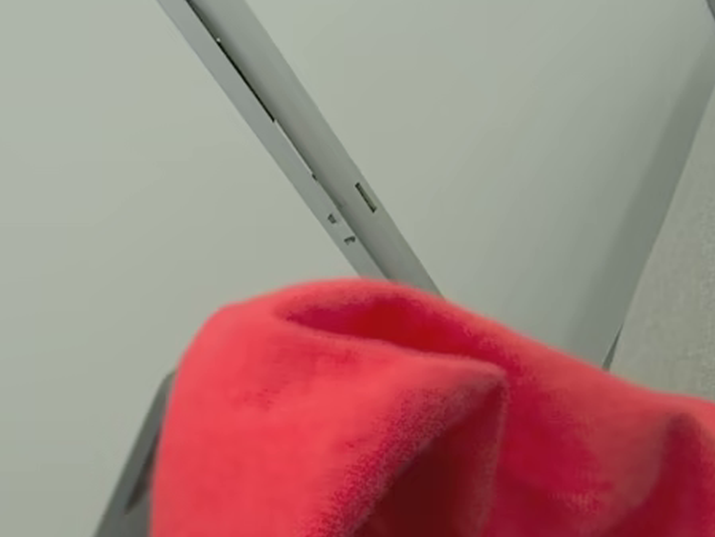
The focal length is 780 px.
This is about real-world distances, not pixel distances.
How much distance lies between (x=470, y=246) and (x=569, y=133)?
0.266 metres

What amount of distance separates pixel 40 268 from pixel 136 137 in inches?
5.67

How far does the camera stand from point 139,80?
63.3 centimetres

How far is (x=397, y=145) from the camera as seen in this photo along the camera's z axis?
0.848 m

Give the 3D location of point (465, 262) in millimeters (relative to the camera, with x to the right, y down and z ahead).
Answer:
(117, -6, 903)

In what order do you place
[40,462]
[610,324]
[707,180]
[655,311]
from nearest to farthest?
1. [40,462]
2. [655,311]
3. [707,180]
4. [610,324]

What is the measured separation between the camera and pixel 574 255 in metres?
1.056

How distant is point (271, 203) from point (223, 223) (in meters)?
0.061

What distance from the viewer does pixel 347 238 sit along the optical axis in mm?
785

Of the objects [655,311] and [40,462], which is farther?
[655,311]

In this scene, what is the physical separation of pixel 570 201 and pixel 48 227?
71.4 cm

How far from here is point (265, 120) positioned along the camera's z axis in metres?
0.734

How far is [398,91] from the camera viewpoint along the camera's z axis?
85.9cm

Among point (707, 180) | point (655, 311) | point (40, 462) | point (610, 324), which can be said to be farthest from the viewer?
point (610, 324)

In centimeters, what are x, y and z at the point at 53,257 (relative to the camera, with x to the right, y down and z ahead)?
(-22.2, -1.1, 54.5)

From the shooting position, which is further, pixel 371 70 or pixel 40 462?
pixel 371 70

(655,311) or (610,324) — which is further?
(610,324)

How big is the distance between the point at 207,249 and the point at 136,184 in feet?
0.276

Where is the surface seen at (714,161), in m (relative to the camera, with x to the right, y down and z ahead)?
(0.304, -0.090, 0.755)

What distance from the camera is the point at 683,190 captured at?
771mm

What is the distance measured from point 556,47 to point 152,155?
641 mm

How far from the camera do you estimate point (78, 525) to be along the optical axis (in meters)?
0.522

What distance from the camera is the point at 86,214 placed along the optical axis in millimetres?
573
